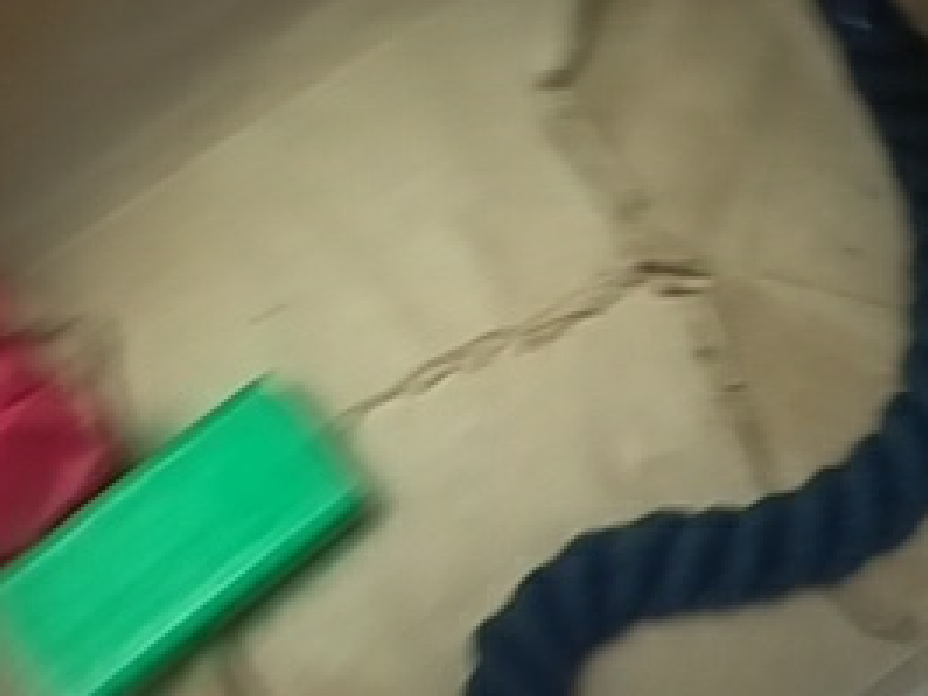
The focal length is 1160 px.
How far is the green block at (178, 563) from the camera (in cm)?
20.2
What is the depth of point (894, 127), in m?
0.213
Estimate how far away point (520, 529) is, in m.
0.215
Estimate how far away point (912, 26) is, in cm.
21.1
